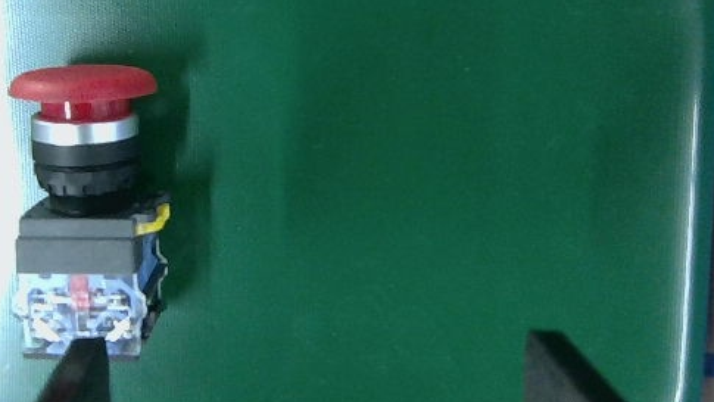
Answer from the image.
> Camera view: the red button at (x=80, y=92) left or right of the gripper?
Left!
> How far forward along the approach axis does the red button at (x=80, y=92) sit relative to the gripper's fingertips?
That'd be 0.028 meters.
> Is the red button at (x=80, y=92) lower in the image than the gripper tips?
No.
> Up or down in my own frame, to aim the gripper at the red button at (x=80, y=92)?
Move up.
